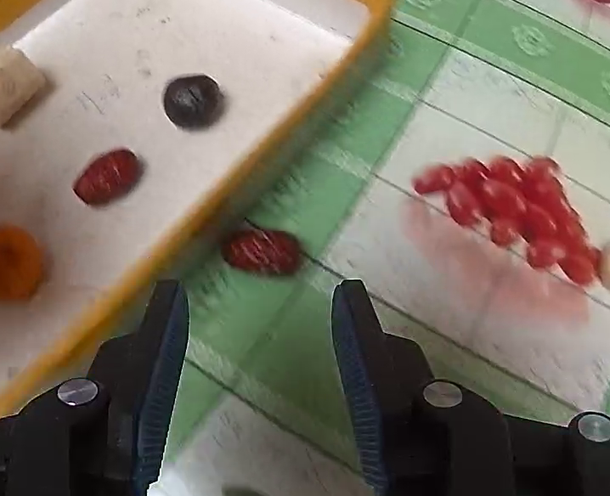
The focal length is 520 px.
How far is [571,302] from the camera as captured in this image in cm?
19.9

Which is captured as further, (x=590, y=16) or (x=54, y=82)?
(x=590, y=16)

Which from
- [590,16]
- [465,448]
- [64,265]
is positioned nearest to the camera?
[465,448]

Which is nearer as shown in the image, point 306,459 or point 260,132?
point 306,459

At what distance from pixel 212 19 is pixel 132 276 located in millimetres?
169

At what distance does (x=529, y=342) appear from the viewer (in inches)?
7.59

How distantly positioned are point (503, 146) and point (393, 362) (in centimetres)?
16.7

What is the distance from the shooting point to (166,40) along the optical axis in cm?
25.2

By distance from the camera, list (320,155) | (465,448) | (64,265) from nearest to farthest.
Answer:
(465,448)
(64,265)
(320,155)

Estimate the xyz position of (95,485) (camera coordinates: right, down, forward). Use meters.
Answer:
(-0.030, 0.038, 0.070)

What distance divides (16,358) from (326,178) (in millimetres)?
149

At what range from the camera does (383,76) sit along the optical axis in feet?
0.80

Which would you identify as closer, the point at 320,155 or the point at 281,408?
the point at 281,408

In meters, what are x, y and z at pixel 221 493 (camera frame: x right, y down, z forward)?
(-0.027, 0.088, 0.170)

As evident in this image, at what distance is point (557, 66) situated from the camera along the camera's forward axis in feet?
0.82

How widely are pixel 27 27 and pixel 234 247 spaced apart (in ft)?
0.64

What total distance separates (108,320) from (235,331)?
0.184ft

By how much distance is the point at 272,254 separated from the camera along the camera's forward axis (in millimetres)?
190

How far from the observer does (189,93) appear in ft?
0.71

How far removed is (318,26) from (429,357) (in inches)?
6.77

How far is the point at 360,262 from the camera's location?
0.21 meters

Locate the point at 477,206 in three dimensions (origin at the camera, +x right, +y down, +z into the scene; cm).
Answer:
(7.4, -1.6, 21.6)

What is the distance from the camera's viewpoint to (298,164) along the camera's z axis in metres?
0.22
